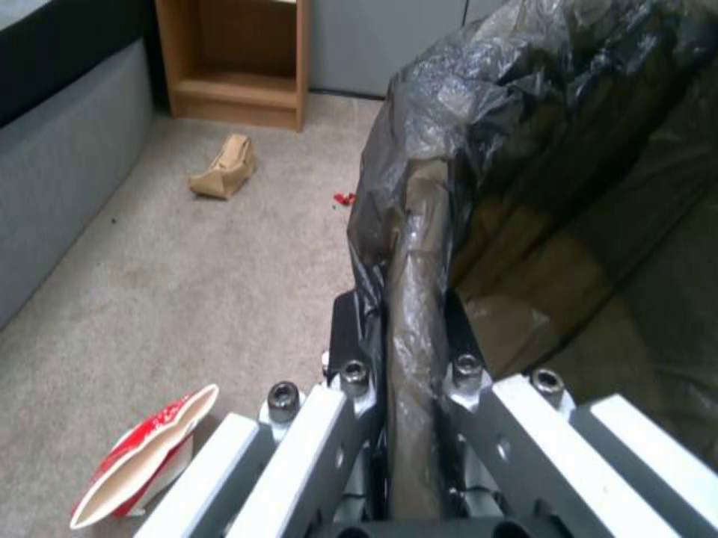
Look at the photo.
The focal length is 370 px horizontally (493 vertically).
Quick one: depth of the point at <351, 51>?
A: 81.5 centimeters B: 30.2 centimeters C: 134.0 centimeters D: 49.6 centimeters
Answer:
C
Quick one: depth of the red-and-white wrapper at <142, 455>?
A: 24.2 centimeters B: 41.3 centimeters
Answer:
B
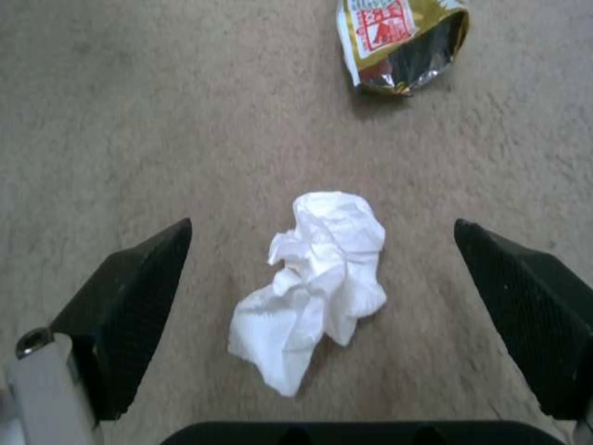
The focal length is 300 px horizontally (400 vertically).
Quick one: depth of the tissue at <315, 278>?
A: 9.1 centimeters B: 13.5 centimeters
Answer:
B
Quick one: depth of the gold wrapper at <401, 43>?
A: 34.5 centimeters B: 67.0 centimeters C: 17.8 centimeters D: 9.2 centimeters
Answer:
C
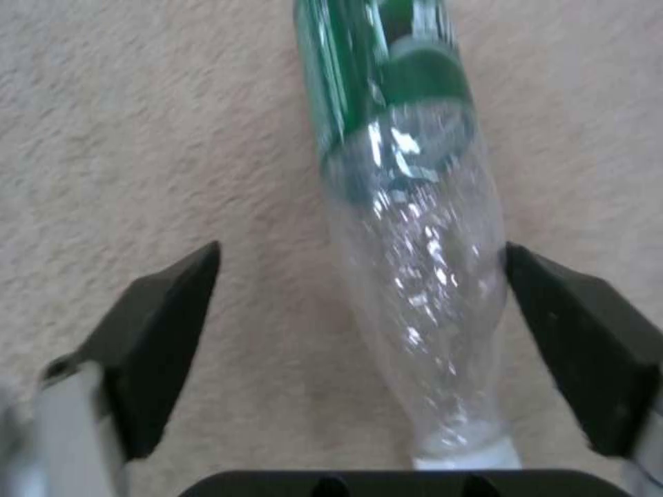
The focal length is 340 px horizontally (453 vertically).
Quick one: depth of the point at <119, 161>?
A: 69.6 centimeters B: 32.2 centimeters C: 14.9 centimeters
Answer:
C
Quick one: depth of the point at <284, 313>?
A: 14.7 centimeters B: 24.4 centimeters
Answer:
A
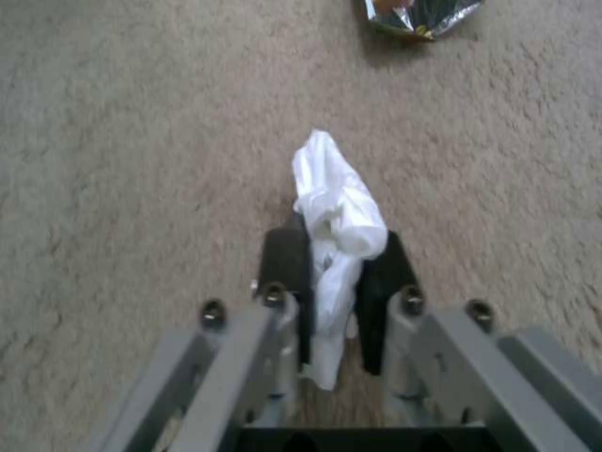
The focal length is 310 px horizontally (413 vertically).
Quick one: depth of the crumpled white tissue at <335, 194>?
A: 21.9 centimeters B: 10.7 centimeters C: 44.6 centimeters
Answer:
B
Quick one: depth of the point at <167, 284>?
A: 11.9 centimeters B: 6.3 centimeters
Answer:
A
